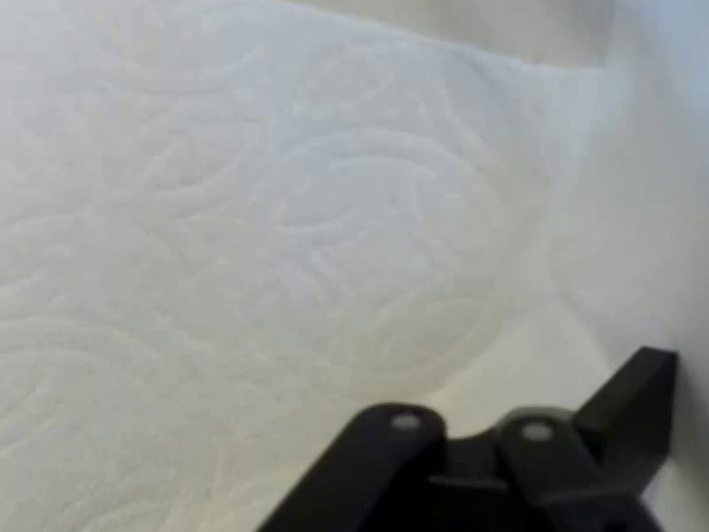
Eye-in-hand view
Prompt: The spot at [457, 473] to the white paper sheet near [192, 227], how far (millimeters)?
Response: 85

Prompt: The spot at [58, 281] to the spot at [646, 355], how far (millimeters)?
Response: 113

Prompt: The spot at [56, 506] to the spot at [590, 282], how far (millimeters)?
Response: 113

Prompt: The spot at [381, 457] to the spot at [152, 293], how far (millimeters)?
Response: 81

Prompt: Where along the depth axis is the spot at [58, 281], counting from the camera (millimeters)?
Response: 182

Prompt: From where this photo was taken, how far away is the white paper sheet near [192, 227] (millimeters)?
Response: 184

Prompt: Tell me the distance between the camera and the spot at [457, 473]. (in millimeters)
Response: 123

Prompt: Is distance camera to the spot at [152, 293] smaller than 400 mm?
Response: Yes.

